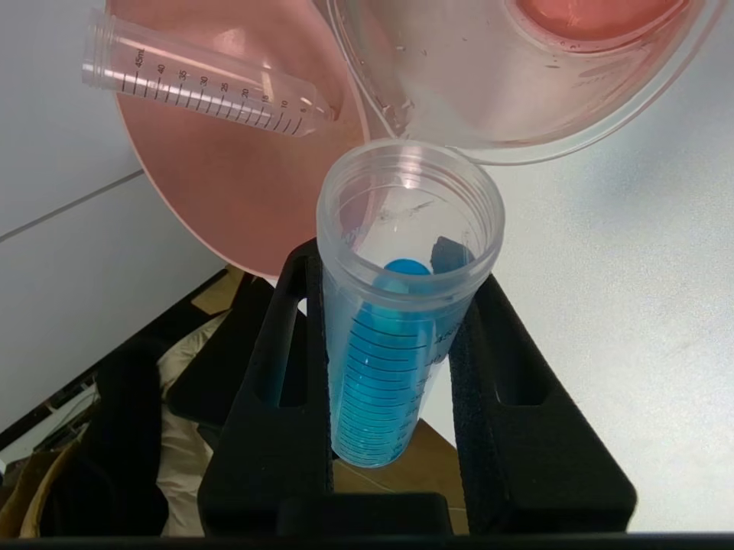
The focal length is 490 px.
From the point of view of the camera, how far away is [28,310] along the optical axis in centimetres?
42.8

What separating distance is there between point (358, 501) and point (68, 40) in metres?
0.315

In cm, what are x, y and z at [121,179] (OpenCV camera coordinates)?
(-20.6, -8.0, 40.3)

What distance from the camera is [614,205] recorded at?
8.54 inches

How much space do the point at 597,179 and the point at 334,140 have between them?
130 mm

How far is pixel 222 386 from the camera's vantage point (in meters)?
0.813

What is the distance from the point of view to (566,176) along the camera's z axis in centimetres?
22.2

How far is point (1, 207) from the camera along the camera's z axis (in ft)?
1.028

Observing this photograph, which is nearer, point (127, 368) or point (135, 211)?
point (135, 211)

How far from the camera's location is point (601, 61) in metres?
0.186

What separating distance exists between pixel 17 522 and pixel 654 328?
0.995 metres

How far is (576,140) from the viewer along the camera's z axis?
106 mm

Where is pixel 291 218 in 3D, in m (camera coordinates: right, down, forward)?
(-0.041, -0.031, 0.267)

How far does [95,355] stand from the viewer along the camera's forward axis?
64.5 cm

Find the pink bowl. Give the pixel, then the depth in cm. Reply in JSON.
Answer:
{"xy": [239, 176], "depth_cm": 27.6}

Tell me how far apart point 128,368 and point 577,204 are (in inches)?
37.20

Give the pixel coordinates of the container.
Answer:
(531, 121)

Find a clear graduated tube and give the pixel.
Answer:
[205,76]

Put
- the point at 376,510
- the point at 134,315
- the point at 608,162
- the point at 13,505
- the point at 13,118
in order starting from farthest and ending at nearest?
the point at 13,505 > the point at 134,315 > the point at 13,118 > the point at 608,162 > the point at 376,510

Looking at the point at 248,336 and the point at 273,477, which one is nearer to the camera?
the point at 273,477
